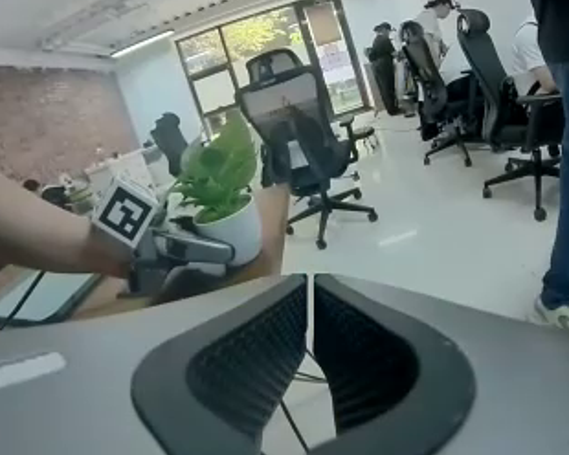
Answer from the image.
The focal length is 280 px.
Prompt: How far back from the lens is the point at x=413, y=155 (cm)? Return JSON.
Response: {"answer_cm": 241.3}

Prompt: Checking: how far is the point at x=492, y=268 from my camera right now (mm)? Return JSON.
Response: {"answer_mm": 1105}

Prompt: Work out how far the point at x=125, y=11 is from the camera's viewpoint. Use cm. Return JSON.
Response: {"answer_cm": 254.3}

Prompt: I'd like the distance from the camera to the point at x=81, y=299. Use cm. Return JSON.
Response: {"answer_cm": 47.1}

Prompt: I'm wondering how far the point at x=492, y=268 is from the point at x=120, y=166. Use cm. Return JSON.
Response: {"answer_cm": 472.9}

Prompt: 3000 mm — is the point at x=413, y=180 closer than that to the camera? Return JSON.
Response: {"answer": true}

